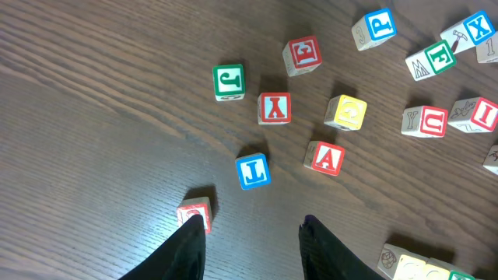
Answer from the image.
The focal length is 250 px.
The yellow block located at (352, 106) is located 20.8 cm from the end effector's fingertips.
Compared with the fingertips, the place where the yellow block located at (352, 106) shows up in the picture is higher.
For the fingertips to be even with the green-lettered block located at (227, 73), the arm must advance 18.3 cm.
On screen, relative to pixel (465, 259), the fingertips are higher.
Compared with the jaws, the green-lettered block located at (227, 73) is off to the left.
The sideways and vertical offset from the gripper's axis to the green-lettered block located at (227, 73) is 2.3 cm to the left and 2.1 cm up.
